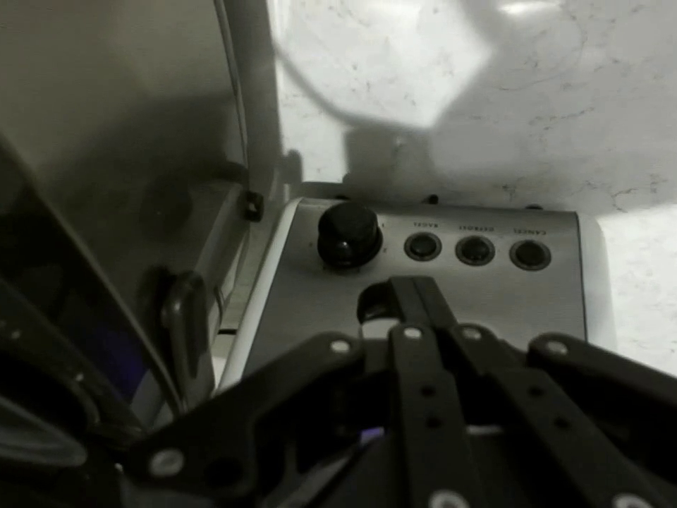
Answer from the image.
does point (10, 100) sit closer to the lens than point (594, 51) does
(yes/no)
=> yes
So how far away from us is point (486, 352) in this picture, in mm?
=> 121 millimetres
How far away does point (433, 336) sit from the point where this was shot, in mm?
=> 129 millimetres
